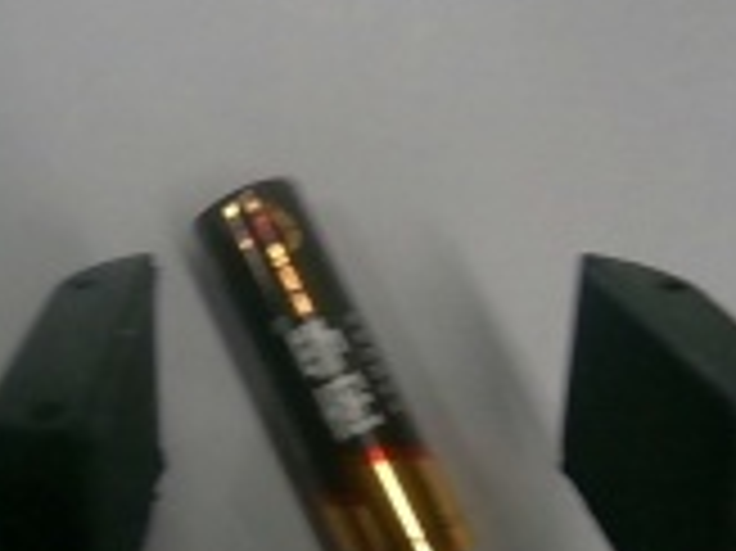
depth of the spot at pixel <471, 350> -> 12.8 cm
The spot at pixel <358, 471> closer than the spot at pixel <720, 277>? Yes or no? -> Yes
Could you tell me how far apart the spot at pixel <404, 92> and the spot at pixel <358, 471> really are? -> 5.3 cm
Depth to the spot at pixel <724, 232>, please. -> 13.2 cm
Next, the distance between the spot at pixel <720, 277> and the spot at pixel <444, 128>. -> 4.0 cm
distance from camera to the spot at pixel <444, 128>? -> 13.4 cm
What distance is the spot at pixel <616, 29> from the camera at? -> 13.8 cm
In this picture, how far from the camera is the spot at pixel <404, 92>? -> 13.5 cm
